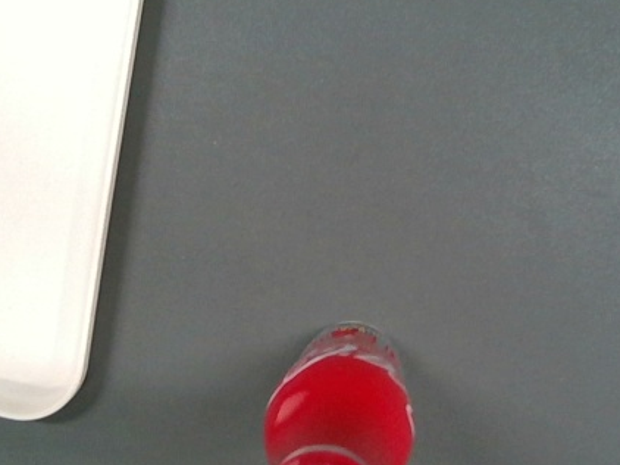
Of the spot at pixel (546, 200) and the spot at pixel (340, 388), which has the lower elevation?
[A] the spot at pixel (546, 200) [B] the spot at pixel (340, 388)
A
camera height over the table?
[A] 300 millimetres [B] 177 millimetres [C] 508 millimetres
A
